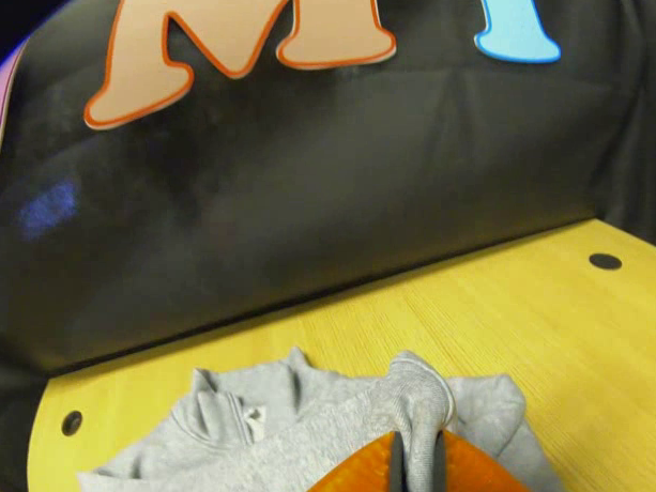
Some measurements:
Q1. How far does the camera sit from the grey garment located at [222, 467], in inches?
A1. around 8.7 inches

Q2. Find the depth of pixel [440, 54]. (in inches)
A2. around 13.5 inches

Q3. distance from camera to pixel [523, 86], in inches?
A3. around 15.0 inches

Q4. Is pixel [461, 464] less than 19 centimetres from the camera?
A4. yes

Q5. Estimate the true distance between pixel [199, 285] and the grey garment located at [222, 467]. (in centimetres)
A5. around 24.1 centimetres

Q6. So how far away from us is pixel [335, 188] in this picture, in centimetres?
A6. around 39.6 centimetres

